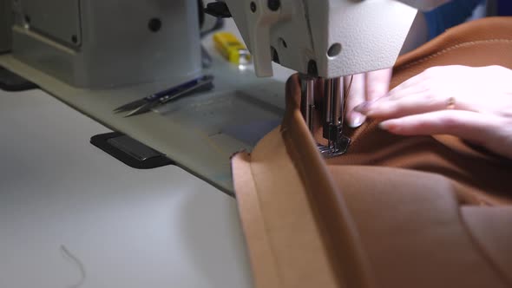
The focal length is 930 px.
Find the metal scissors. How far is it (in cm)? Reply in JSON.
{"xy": [166, 96], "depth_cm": 92.7}
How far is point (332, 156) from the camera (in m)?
0.742
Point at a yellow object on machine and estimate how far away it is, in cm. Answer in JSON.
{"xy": [232, 48], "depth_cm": 111.0}
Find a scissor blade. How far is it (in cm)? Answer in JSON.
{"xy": [130, 106], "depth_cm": 90.6}
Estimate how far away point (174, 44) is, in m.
1.022
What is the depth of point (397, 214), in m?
0.626
